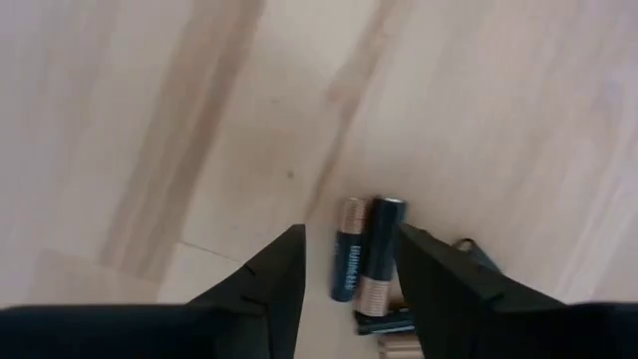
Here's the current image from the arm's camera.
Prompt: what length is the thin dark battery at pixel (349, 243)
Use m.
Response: Along its longest axis, the thin dark battery at pixel (349, 243) measures 0.044 meters.

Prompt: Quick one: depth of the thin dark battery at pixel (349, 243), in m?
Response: The camera sees the thin dark battery at pixel (349, 243) at a depth of 0.131 meters.

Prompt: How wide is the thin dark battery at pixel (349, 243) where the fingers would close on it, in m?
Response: The width across the thin dark battery at pixel (349, 243) works out to 0.011 meters.

